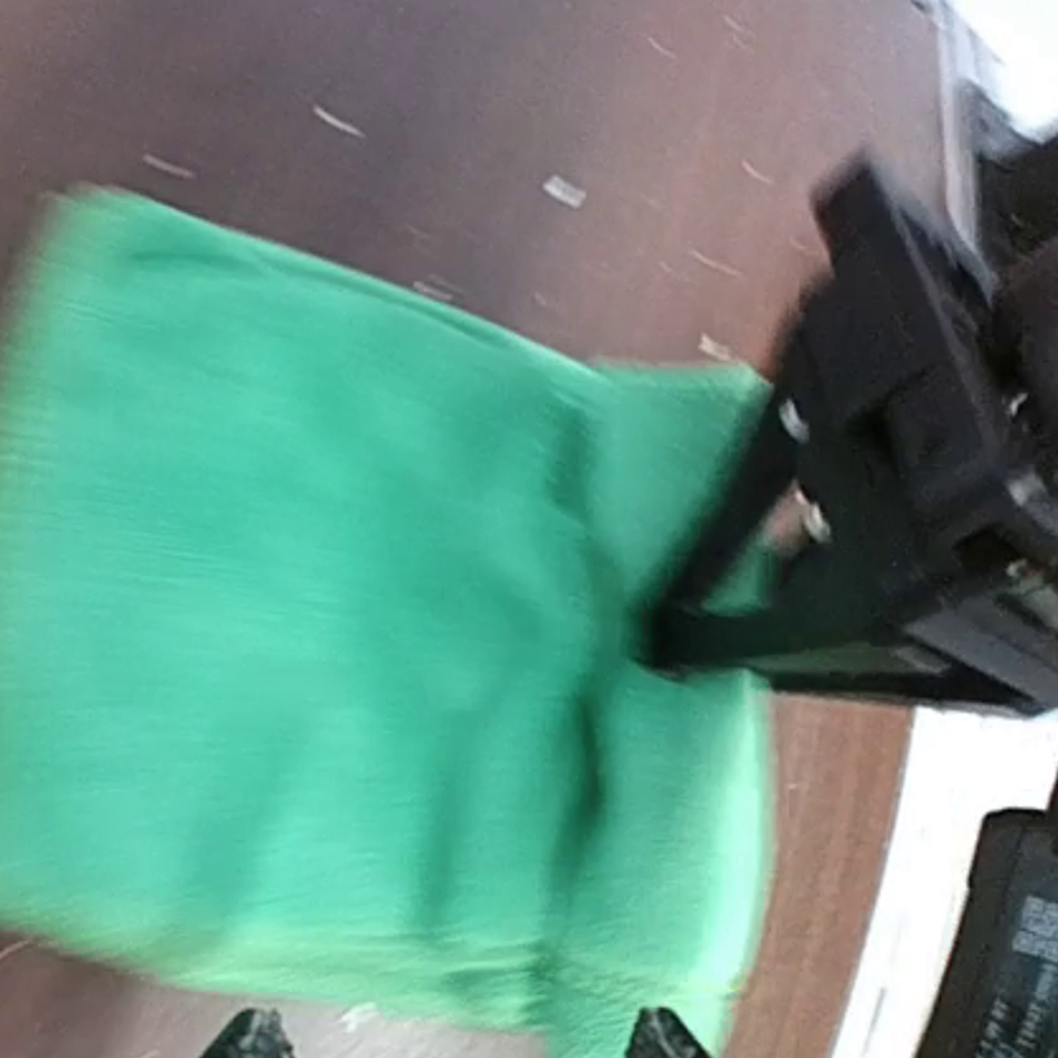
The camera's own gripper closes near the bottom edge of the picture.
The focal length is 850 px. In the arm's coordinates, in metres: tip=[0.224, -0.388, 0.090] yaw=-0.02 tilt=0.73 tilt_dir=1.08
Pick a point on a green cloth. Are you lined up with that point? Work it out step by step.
Green cloth: at (275, 711)
Going straight down, the gripper lands at: (318, 952)
Error right in the image: about -0.009 m
Error up in the image: about 0.048 m
Image right, in the arm's axes = (cos(yaw), sin(yaw)) = (cos(-0.02), sin(-0.02)) = (1.000, -0.020)
Image up, in the arm's axes = (-sin(yaw), cos(yaw)) = (0.020, 1.000)
Move = error right * image right + error up * image up = -0.009 * (1.000, -0.020) + 0.048 * (0.020, 1.000) = (-0.008, 0.048) m
Target = tip + move = (0.224, -0.388) + (-0.008, 0.048) = (0.216, -0.340) m
Distance to move = sqrt((-0.008)^2 + 0.048^2) = 0.049 m
Lined up (within 0.02 m)? 0.049 >= 0.02, so no
